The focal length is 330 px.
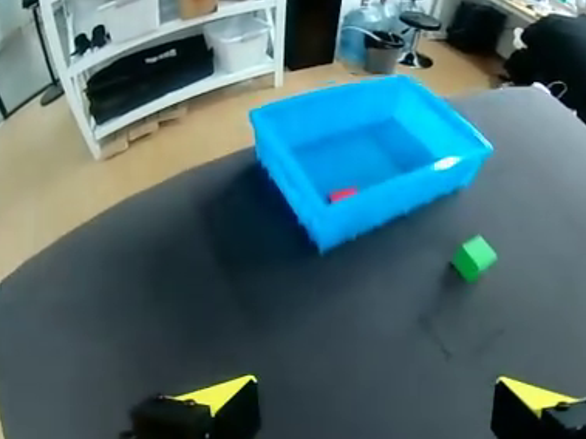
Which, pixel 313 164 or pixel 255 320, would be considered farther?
pixel 313 164

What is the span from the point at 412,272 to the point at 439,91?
191.8cm

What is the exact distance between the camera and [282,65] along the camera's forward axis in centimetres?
175.3

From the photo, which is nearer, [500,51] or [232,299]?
[232,299]

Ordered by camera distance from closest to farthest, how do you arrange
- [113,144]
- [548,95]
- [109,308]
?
[109,308] → [548,95] → [113,144]

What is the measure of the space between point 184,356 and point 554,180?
1.804 ft

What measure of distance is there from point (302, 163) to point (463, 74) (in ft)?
7.429

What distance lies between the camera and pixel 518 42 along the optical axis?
4.779ft

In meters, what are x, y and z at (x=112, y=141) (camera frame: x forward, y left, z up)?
(1.561, 1.014, 0.447)

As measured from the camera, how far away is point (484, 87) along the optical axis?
6.299 feet

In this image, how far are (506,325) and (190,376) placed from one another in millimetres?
303

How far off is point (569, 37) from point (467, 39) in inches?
51.15

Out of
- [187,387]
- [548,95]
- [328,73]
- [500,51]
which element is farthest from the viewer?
[500,51]

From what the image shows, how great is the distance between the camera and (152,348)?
0.874 feet

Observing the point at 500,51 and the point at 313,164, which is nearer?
the point at 313,164

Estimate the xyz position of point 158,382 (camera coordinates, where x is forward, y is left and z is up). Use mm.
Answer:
(247, 128, -135)

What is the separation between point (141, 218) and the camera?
1.173ft

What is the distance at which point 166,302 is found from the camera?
294mm

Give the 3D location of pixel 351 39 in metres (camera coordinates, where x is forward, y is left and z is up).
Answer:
(1.893, -0.309, 1.197)

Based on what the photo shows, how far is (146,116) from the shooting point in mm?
1626

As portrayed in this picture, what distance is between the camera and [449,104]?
489 millimetres

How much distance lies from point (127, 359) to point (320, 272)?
0.682 feet

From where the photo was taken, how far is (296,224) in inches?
13.38
